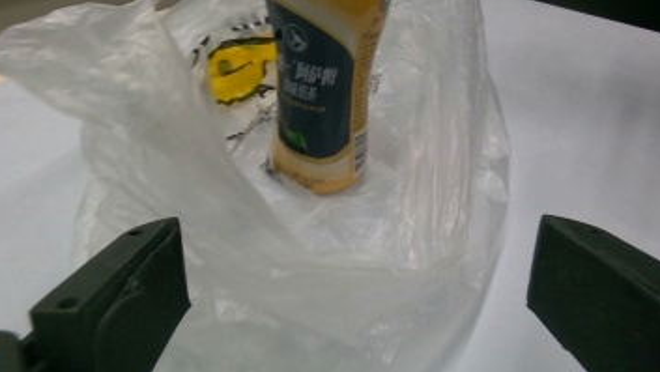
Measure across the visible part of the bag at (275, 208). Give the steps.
Real span: about 25.3 cm
Endpoints: (81, 208), (505, 208)
Apparent span = 505 - 81 = 424 px
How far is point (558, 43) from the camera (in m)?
0.395
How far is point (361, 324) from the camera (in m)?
0.194
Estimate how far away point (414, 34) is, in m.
0.379
